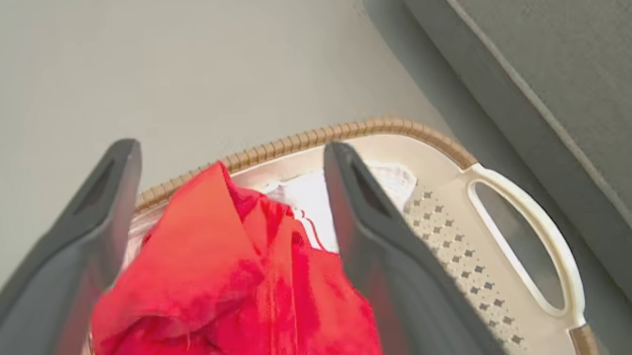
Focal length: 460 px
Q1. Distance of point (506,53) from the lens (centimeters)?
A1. 45.8 cm

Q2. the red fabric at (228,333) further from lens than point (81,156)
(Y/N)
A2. N

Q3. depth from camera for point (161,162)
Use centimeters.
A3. 40.1 cm

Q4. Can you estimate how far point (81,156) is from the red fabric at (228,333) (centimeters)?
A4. 21.7 cm

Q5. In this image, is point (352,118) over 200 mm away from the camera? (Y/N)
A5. Y

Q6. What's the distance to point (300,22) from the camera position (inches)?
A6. 21.3 in

